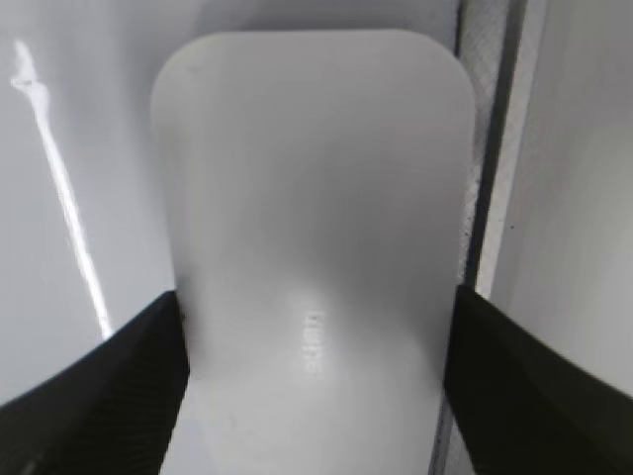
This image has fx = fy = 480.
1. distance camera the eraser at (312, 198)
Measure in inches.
around 3.8 in
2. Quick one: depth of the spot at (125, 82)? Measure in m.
around 0.126 m
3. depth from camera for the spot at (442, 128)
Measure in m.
around 0.093 m
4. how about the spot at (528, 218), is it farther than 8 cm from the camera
yes
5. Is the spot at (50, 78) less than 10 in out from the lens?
yes
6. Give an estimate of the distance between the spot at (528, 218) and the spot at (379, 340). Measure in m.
around 0.063 m
